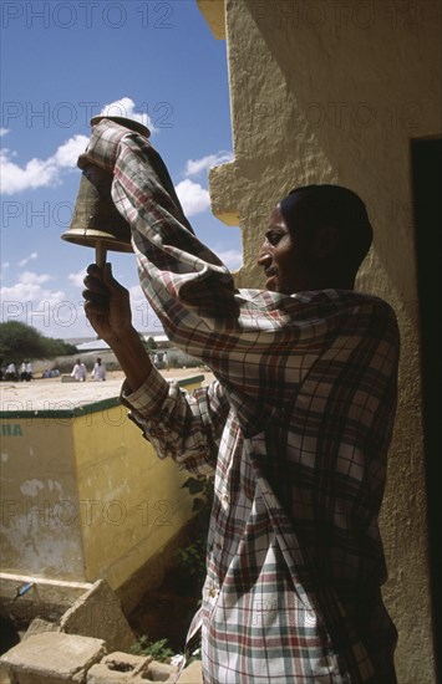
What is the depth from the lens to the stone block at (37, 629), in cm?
468.0
